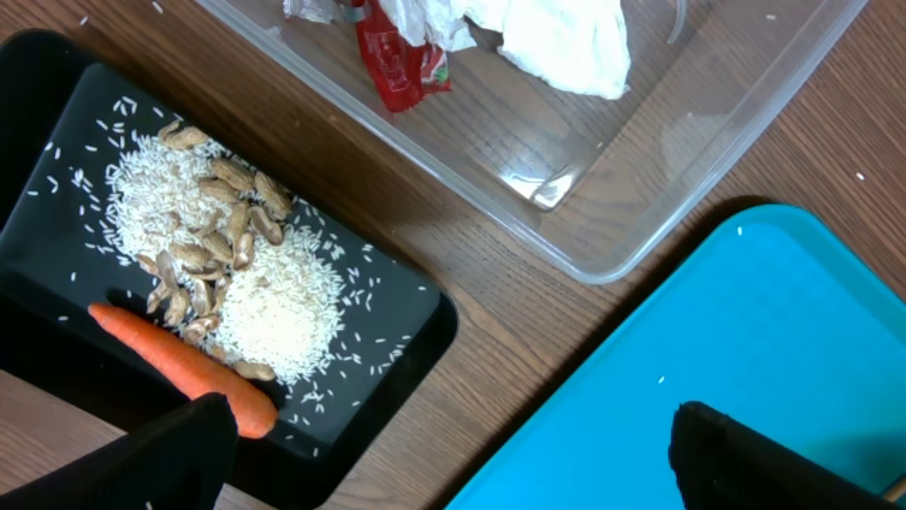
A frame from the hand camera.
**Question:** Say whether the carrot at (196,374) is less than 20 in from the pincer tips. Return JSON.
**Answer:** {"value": true}

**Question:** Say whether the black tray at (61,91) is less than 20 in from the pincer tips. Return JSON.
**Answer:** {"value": true}

